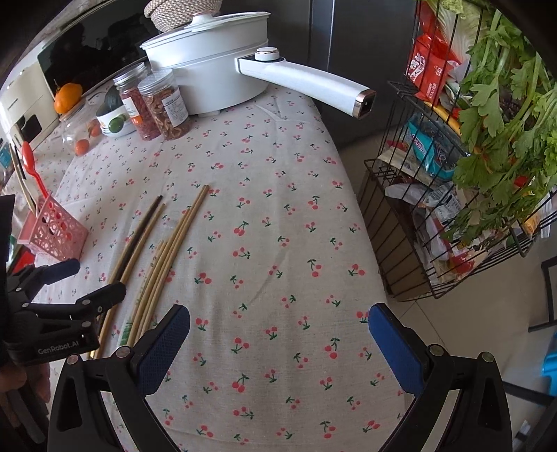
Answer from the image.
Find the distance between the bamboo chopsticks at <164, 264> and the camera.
0.204m

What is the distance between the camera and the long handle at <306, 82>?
0.197m

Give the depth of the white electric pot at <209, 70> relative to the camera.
0.229m

